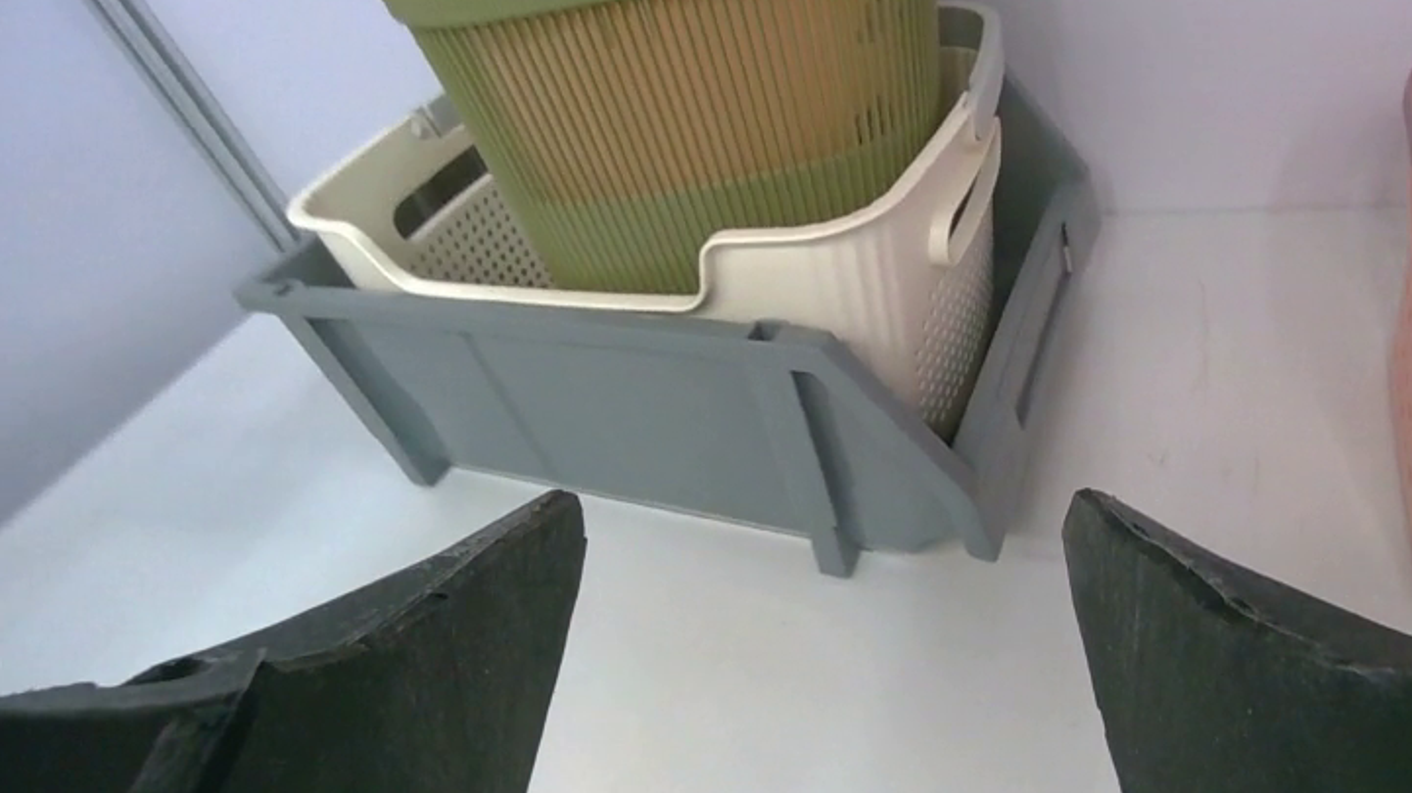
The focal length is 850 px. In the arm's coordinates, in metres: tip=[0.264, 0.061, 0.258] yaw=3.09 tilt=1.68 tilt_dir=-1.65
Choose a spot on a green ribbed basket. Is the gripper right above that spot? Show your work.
Green ribbed basket: at (690, 81)
Spot straight below the gripper: below the image
Offset right in the image ≈ -0.057 m
Offset up in the image ≈ 0.234 m
Image right, in the arm's axes = (cos(yaw), sin(yaw)) = (cos(3.09), sin(3.09)) = (-0.999, 0.052)
Image up, in the arm's axes = (-sin(yaw), cos(yaw)) = (-0.052, -0.999)
Move = offset right × image right + offset up × image up = -0.057 × (-0.999, 0.052) + 0.234 × (-0.052, -0.999) = (0.045, -0.237) m
Target = tip + move = (0.264, 0.061) + (0.045, -0.237) = (0.309, -0.176) m
Length of the move = √(0.045² + (-0.237)²) = 0.241 m
Lined up (within 0.02 m)? 0.241 ≥ 0.02, so no
